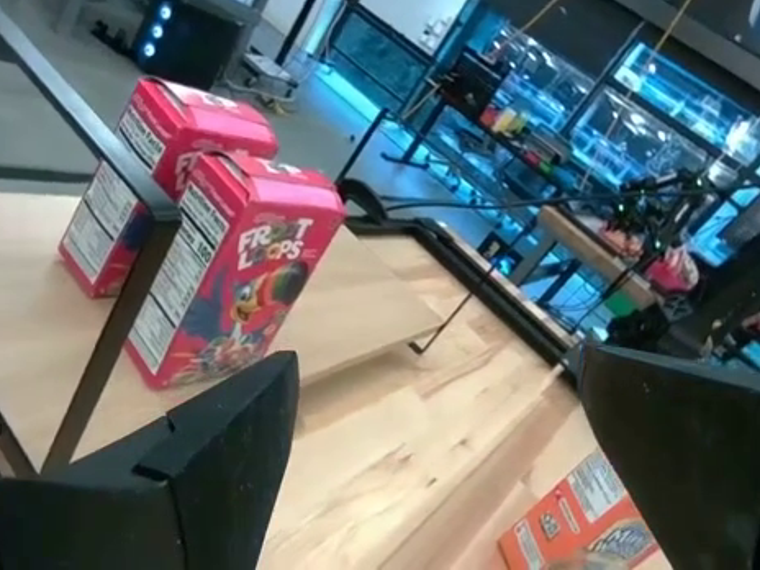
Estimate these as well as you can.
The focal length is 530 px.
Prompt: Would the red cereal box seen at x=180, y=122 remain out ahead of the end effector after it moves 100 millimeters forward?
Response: yes

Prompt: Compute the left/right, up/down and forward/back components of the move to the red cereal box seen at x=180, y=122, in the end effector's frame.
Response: 0.107 meters left, then 0.040 meters up, then 0.161 meters forward

